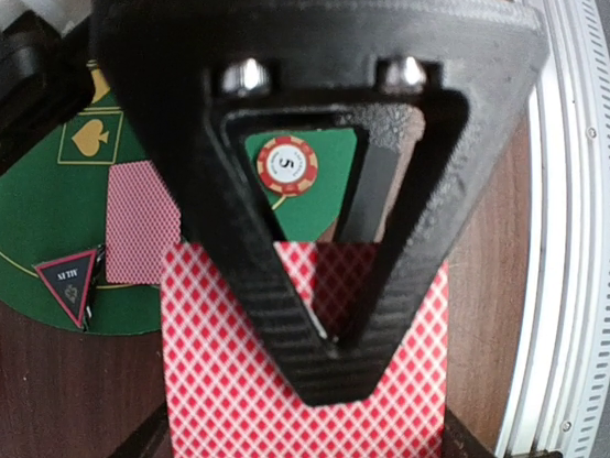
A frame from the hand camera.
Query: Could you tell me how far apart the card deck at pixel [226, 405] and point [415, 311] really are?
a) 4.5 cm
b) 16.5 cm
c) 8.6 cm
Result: a)
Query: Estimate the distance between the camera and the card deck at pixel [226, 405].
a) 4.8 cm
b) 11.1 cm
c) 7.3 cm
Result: c)
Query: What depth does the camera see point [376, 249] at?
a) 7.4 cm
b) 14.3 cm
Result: a)
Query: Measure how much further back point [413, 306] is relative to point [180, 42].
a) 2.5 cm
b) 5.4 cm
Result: a)
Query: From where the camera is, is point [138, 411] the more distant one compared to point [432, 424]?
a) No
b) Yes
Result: b)
